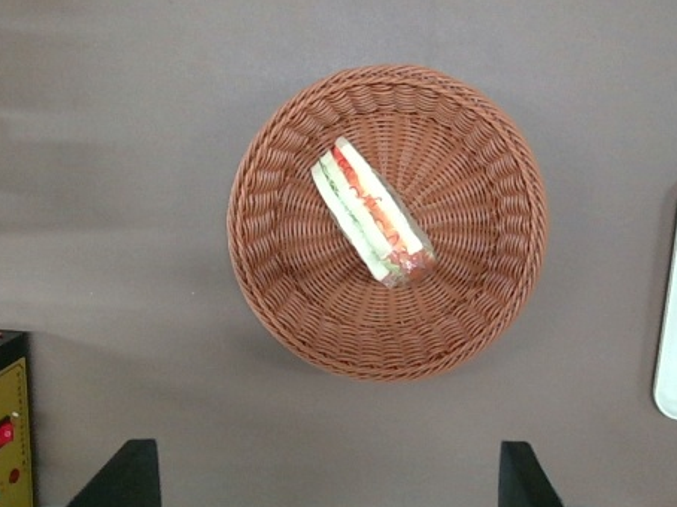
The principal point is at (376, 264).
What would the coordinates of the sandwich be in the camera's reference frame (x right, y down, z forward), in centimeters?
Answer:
(-0.5, -4.3, 48.3)
